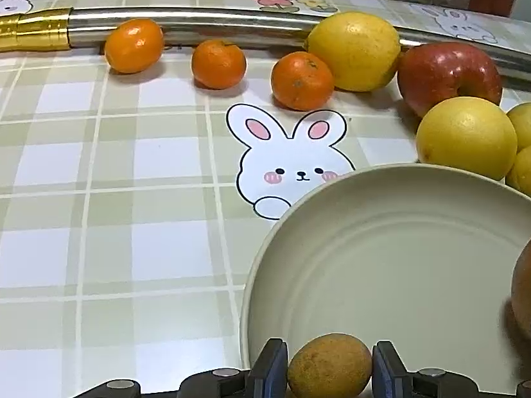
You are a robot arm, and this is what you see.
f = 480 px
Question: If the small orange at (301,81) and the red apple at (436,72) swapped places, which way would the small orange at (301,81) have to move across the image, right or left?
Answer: Right

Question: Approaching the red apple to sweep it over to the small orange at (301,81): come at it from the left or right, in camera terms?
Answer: Right

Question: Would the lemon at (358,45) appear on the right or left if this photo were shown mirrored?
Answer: Left

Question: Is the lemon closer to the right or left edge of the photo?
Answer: Right

